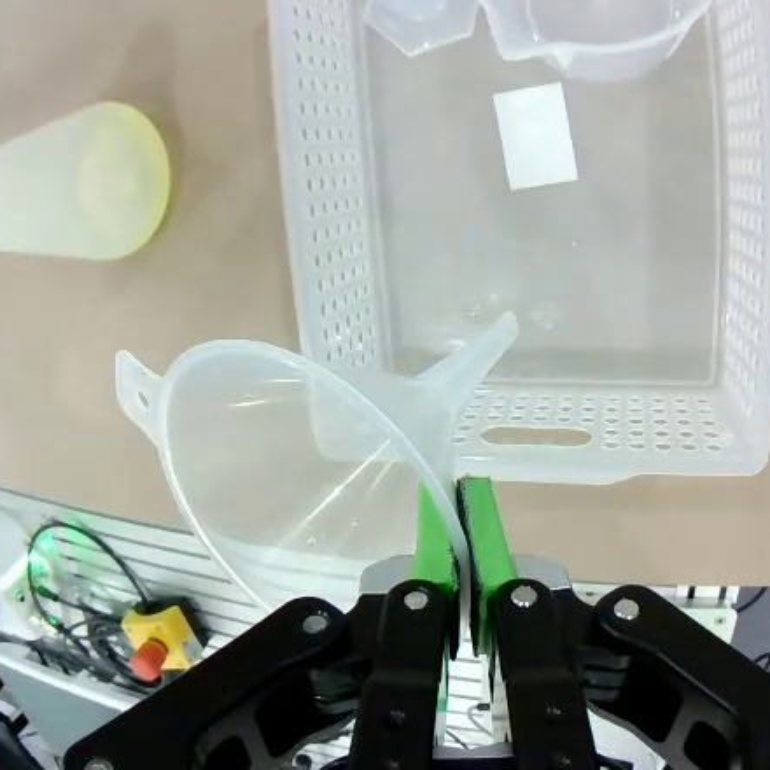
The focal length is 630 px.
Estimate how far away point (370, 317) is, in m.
0.348
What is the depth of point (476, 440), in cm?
30.8
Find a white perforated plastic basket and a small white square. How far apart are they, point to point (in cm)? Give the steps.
White perforated plastic basket: at (636, 272), depth ≈ 31.8 cm
Small white square: at (539, 153), depth ≈ 31.3 cm
Difference across the image ≈ 8.0 cm
Depth difference = 31.8 - 31.3 = 0.5 cm
Distance = √(difference across the image² + depth difference²) = √(8.0² + 0.5²) = 8.0 cm
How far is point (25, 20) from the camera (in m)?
0.365
